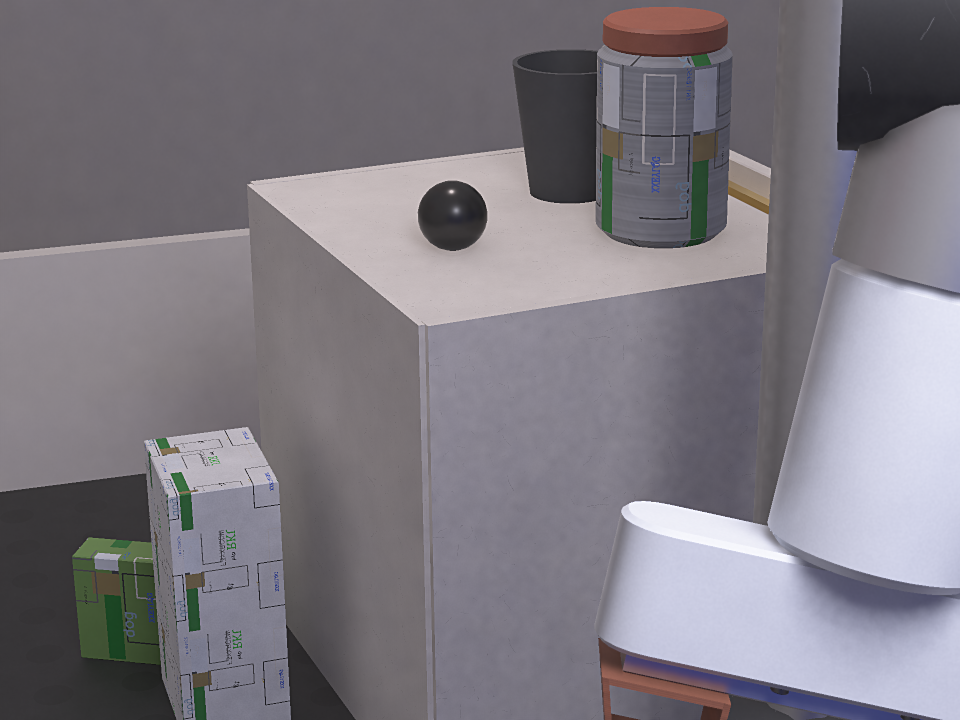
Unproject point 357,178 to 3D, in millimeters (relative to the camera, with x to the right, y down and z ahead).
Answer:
(-79, -117, 1290)

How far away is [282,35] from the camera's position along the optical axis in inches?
147.65

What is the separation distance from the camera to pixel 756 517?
37.37 inches

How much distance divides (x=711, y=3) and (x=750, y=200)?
3.044 metres

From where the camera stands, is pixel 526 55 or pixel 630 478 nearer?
pixel 630 478

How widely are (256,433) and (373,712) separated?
662mm

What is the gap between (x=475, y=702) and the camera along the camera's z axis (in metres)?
1.116

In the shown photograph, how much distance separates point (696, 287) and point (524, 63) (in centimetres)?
23.0

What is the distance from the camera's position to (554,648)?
1.126 metres

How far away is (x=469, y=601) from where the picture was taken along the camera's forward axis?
3.583 ft

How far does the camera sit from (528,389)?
1.063 metres

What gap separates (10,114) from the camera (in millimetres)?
3505

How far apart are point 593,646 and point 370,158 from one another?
9.408 feet

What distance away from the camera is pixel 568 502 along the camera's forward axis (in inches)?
43.20

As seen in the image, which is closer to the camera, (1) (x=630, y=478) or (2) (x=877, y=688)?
(2) (x=877, y=688)

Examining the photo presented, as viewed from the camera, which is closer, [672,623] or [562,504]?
[672,623]

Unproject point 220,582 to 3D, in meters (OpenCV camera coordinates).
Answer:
(-0.153, 0.131, 1.181)
